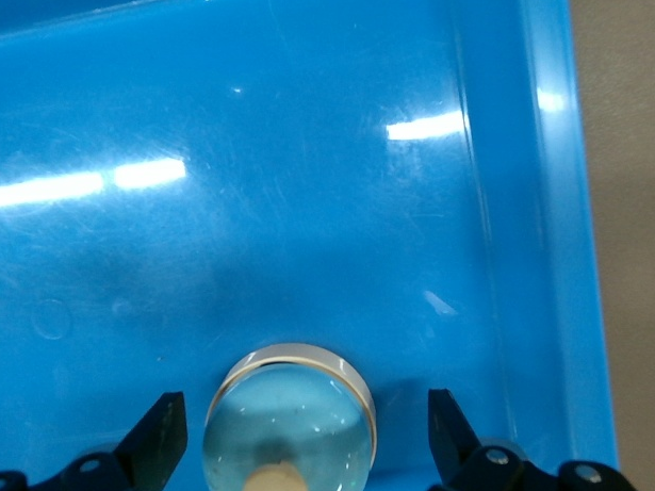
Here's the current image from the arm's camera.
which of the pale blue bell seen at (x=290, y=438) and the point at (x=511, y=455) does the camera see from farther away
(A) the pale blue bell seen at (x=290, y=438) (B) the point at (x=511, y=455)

A

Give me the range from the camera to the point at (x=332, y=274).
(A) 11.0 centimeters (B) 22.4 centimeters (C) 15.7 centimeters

C

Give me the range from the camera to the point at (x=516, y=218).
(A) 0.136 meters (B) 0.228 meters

A

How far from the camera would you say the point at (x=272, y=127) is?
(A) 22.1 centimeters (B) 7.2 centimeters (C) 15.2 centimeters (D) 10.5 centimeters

C

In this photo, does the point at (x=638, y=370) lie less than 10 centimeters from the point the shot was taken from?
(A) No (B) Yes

A

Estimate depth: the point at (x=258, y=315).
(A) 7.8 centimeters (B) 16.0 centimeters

B

